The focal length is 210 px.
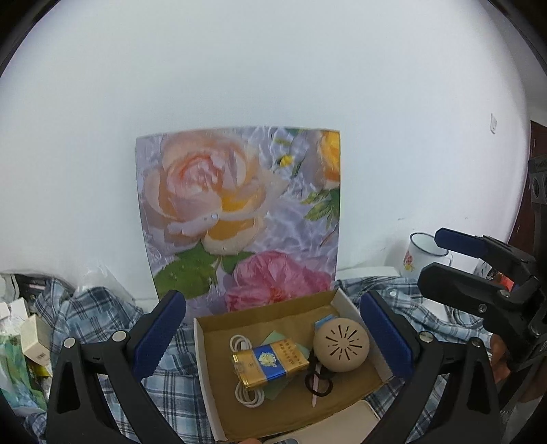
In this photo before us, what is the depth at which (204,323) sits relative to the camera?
0.28m

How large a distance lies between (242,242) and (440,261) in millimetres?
418

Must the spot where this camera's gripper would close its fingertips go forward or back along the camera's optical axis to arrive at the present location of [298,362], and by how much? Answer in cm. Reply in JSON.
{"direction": "forward", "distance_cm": 9.3}

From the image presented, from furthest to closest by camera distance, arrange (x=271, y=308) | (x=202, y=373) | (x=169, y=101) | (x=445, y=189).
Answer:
(x=445, y=189), (x=271, y=308), (x=169, y=101), (x=202, y=373)

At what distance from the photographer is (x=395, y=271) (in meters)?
0.45

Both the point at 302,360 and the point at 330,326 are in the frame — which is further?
the point at 330,326

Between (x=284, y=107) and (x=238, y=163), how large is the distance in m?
0.12

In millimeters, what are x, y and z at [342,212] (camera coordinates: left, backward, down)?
(-134, -396, -34)

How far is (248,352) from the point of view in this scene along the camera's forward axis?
23.1 centimetres

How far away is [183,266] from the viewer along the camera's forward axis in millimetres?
283

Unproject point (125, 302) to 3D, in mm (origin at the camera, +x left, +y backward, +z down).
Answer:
(258, -285, 127)

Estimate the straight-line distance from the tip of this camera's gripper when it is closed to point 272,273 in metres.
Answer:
0.19

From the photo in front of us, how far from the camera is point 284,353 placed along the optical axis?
0.23 m

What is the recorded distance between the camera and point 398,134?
0.35 metres

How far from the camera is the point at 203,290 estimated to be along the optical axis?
0.30 meters

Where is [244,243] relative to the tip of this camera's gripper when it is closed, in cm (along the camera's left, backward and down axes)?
(4.1, -16.5, -1.7)

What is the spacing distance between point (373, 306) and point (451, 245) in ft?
0.42

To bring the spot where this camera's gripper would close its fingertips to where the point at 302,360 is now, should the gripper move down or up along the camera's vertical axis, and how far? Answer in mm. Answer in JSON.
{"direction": "down", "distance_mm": 129}

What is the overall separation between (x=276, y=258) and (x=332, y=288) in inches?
4.91

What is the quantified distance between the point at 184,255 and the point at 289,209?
0.16 m

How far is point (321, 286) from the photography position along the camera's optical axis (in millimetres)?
345

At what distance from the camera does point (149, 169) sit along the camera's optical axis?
240mm

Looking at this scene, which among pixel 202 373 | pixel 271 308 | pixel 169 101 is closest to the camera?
pixel 202 373

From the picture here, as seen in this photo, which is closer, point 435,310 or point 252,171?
point 252,171

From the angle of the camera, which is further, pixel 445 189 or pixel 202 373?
pixel 445 189

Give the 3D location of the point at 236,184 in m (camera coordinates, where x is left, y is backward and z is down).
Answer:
(0.049, -0.273, -0.061)

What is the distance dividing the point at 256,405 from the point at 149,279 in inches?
11.23
